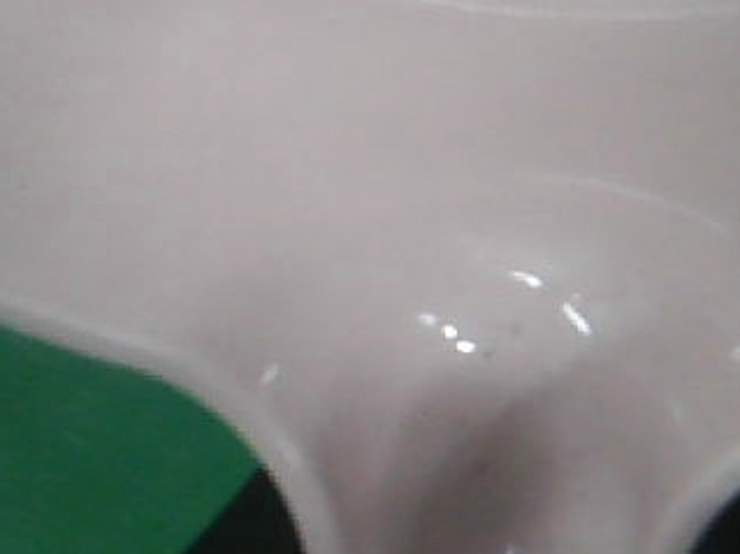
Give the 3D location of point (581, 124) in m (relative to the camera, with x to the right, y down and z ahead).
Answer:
(0.021, -0.015, 0.114)

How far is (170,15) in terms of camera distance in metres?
0.118

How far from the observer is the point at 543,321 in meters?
0.106

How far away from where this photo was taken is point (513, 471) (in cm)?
10.3

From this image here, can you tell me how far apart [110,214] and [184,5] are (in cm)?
2.3

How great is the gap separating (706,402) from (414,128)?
40 millimetres

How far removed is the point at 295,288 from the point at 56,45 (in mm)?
33

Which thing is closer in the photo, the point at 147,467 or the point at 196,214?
the point at 196,214

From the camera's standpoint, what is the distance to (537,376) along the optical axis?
0.104 meters

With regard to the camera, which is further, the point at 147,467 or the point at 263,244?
the point at 147,467

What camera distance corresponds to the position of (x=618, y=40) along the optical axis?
115mm

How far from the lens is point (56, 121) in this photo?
0.111 metres

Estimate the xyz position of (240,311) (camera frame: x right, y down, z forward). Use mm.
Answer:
(-13, 3, 115)

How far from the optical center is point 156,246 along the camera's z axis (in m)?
0.112

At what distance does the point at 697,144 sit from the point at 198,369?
56mm

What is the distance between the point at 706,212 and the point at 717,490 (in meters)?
0.029

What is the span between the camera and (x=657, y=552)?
10.8 centimetres

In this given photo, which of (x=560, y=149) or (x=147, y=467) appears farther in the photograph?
(x=147, y=467)

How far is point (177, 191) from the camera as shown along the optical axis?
112 mm

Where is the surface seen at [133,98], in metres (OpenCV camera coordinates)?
(-0.023, -0.018, 0.114)

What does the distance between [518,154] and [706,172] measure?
19mm
